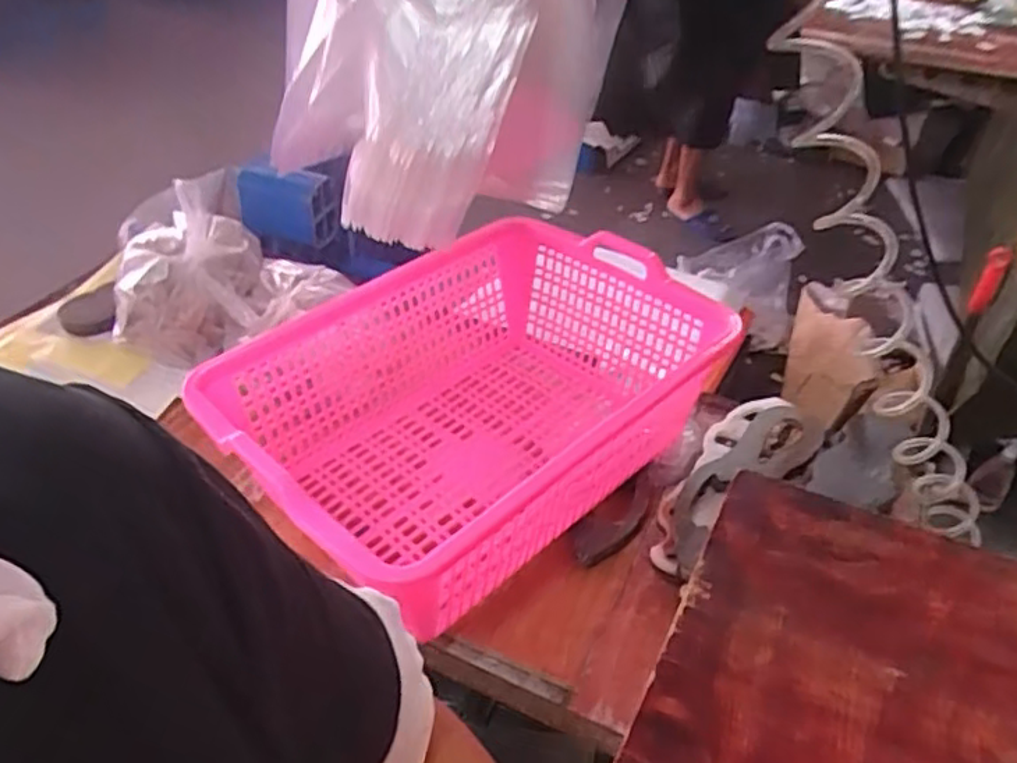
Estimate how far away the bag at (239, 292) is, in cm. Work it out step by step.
Endpoints: (113, 336), (352, 285)
Physical span ≈ 32.1 cm
Span in the image = sqrt((352 - 113)^2 + (336 - 285)^2) = 244 px
Focal length ≈ 790 px
Depth = focal length * physical span / span in the image = 790 * 32.1 / 244 = 103.9 cm
